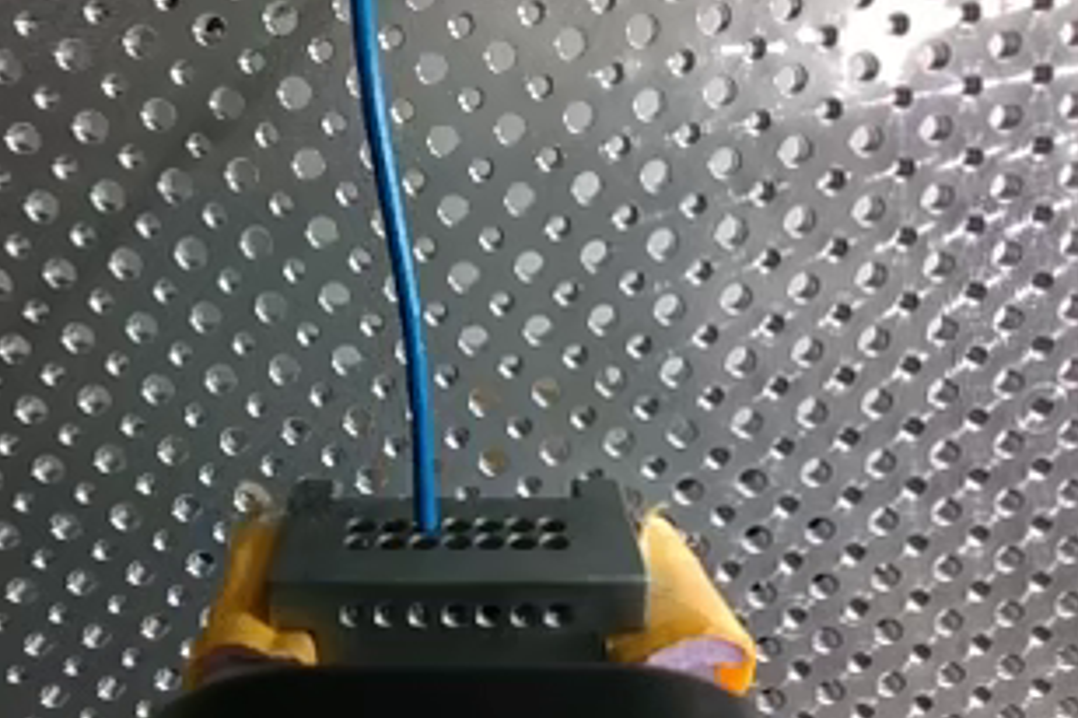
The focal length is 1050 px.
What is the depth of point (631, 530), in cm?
12.1
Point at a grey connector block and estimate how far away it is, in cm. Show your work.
Location: (509, 590)
Edge pixels: (270, 576), (641, 571)
Size in pixels = sqrt((641 - 270)^2 + (576 - 571)^2) = 371 px
Physical size: about 4.0 cm
Depth = focal length * physical size / size in pixels = 1050 * 4.0 / 371 = 11.3 cm
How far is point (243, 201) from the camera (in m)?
0.312
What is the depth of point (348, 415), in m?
0.332
